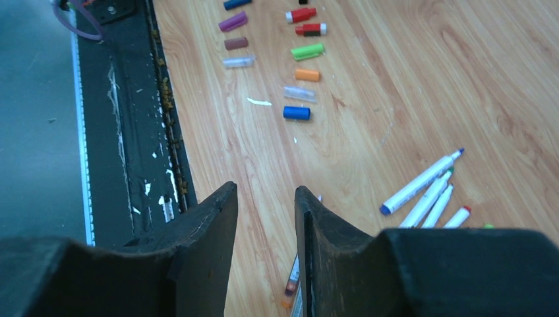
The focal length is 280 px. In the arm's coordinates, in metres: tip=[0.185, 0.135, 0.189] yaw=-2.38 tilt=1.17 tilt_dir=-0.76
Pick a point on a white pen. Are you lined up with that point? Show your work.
White pen: at (434, 172)
Spot straight below the gripper: (292, 217)
Error right in the picture ≈ 0.152 m
Error up in the picture ≈ 0.043 m
Picture right, in the arm's axes = (cos(yaw), sin(yaw)) = (cos(-2.38), sin(-2.38)) = (-0.724, -0.690)
Picture up, in the arm's axes = (-sin(yaw), cos(yaw)) = (0.690, -0.724)
Move = error right × picture right + error up × picture up = 0.152 × (-0.724, -0.690) + 0.043 × (0.690, -0.724) = (-0.080, -0.136) m
New position = tip + move = (0.185, 0.135) + (-0.080, -0.136) = (0.105, -0.001) m
Distance to move = √((-0.080)² + (-0.136)²) = 0.158 m
Lined up (within 0.02 m)? 0.158 ≥ 0.02, so no
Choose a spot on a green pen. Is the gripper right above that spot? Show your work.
Green pen: at (305, 52)
Spot straight below the gripper: (292, 217)
Error right in the picture ≈ 0.022 m
Error up in the picture ≈ 0.207 m
Picture right, in the arm's axes = (cos(yaw), sin(yaw)) = (cos(-2.38), sin(-2.38)) = (-0.724, -0.690)
Picture up, in the arm's axes = (-sin(yaw), cos(yaw)) = (0.690, -0.724)
Move = error right × picture right + error up × picture up = 0.022 × (-0.724, -0.690) + 0.207 × (0.690, -0.724) = (0.127, -0.165) m
New position = tip + move = (0.185, 0.135) + (0.127, -0.165) = (0.312, -0.030) m
Distance to move = √(0.127² + (-0.165)²) = 0.208 m
Lined up (within 0.02 m)? 0.208 ≥ 0.02, so no
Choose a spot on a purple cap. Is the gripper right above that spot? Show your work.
Purple cap: at (237, 20)
Spot straight below the gripper: (292, 217)
Error right in the picture ≈ -0.072 m
Error up in the picture ≈ 0.273 m
Picture right, in the arm's axes = (cos(yaw), sin(yaw)) = (cos(-2.38), sin(-2.38)) = (-0.724, -0.690)
Picture up, in the arm's axes = (-sin(yaw), cos(yaw)) = (0.690, -0.724)
Move = error right × picture right + error up × picture up = -0.072 × (-0.724, -0.690) + 0.273 × (0.690, -0.724) = (0.240, -0.148) m
New position = tip + move = (0.185, 0.135) + (0.240, -0.148) = (0.425, -0.013) m
Distance to move = √(0.240² + (-0.148)²) = 0.282 m
Lined up (within 0.02 m)? 0.282 ≥ 0.02, so no
